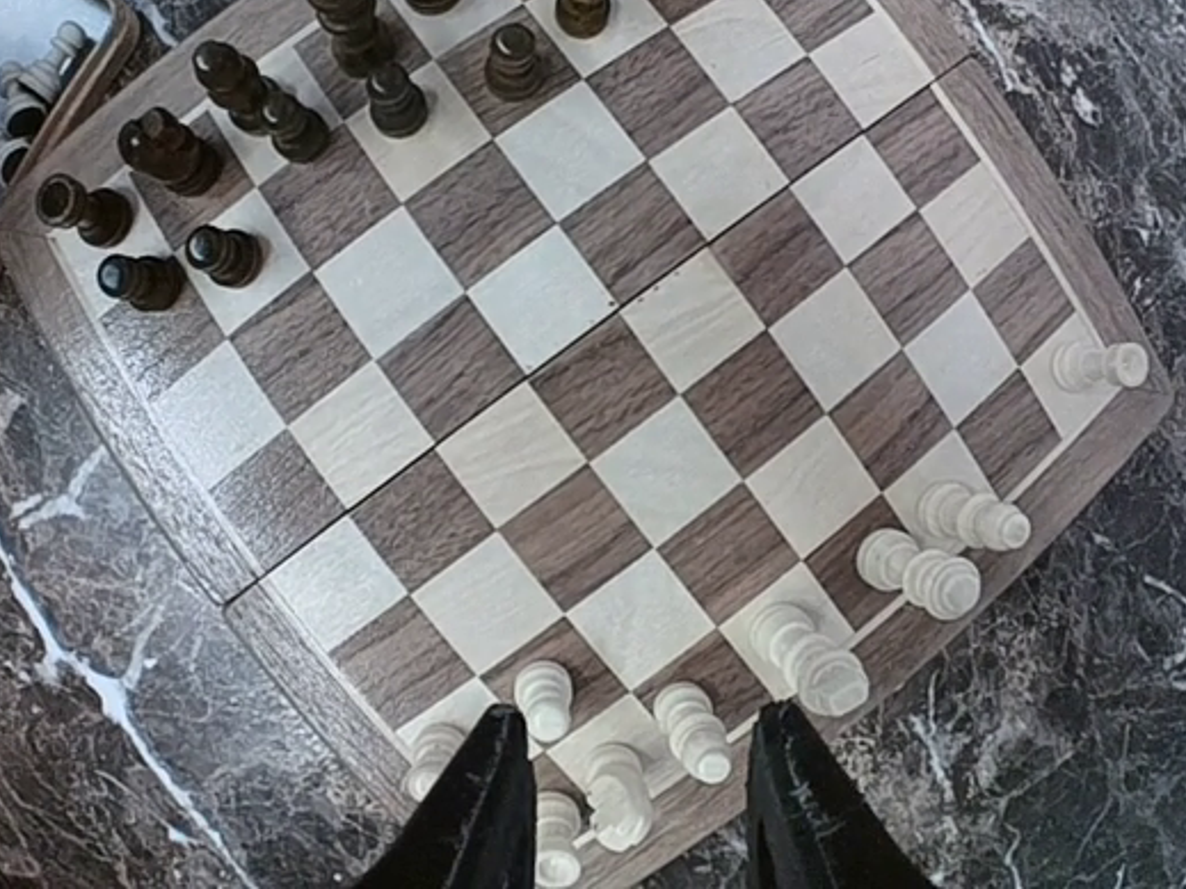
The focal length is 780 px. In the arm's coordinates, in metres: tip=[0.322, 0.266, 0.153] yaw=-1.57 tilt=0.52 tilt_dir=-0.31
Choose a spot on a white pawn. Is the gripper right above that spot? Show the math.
White pawn: pixel (688, 718)
Going straight down, the gripper lands at: (569, 554)
Error right in the image ≈ 0.028 m
Error up in the image ≈ -0.040 m
Image right, in the arm's axes = (cos(yaw), sin(yaw)) = (cos(-1.57), sin(-1.57)) = (0.001, -1.000)
Image up, in the arm's axes = (-sin(yaw), cos(yaw)) = (1.000, 0.001)
Move = error right * image right + error up * image up = 0.028 * (0.001, -1.000) + (-0.040) * (1.000, 0.001) = (-0.040, -0.028) m
New position = tip + move = (0.322, 0.266) + (-0.040, -0.028) = (0.282, 0.238) m
Distance to move = sqrt((-0.040)^2 + (-0.028)^2) = 0.049 m
Lined up (within 0.02 m)? 0.049 >= 0.02, so no
